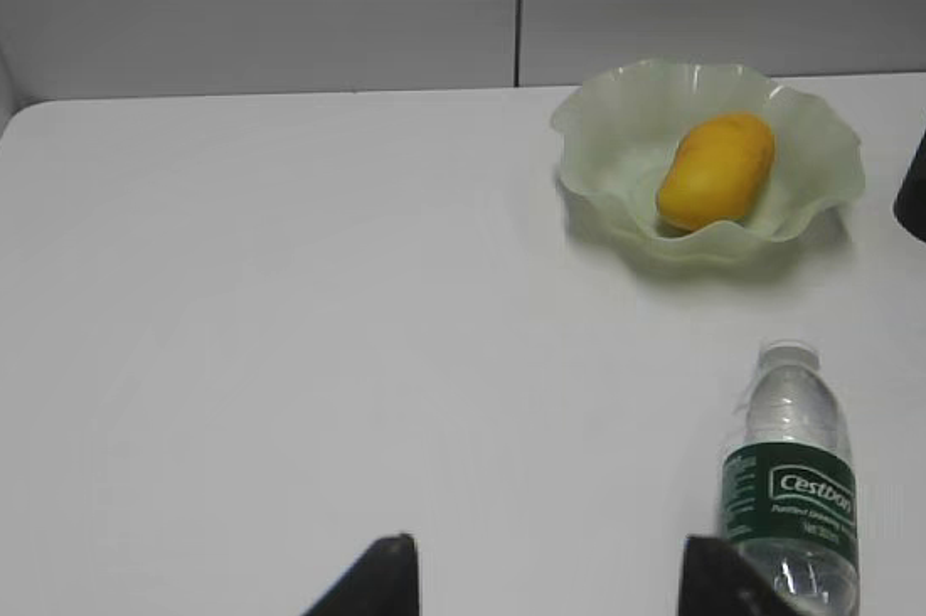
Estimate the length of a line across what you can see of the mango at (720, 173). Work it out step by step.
Actual size: about 6.1 cm
Edge pixels: (677, 152), (759, 192)
Apparent size = sqrt((759 - 677)^2 + (192 - 152)^2) = 91 px
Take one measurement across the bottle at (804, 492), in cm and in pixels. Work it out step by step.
Actual size: about 5.6 cm
Edge pixels: (722, 495), (853, 491)
Apparent size = sqrt((853 - 722)^2 + (495 - 491)^2) = 131 px
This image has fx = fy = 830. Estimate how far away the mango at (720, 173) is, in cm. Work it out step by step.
Depth = focal length * actual size / apparent size = 830 * 6.1 / 91 = 55.6 cm
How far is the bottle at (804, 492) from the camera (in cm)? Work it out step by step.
Depth = focal length * actual size / apparent size = 830 * 5.6 / 131 = 35.5 cm
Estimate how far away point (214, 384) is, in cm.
46.7
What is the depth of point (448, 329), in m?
0.50
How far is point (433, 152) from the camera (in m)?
0.63
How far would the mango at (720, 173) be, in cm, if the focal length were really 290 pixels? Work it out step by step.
Depth = focal length * actual size / apparent size = 290 * 6.1 / 91 = 19.4 cm
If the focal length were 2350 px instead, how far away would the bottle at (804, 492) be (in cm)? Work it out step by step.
Depth = focal length * actual size / apparent size = 2350 * 5.6 / 131 = 100.5 cm
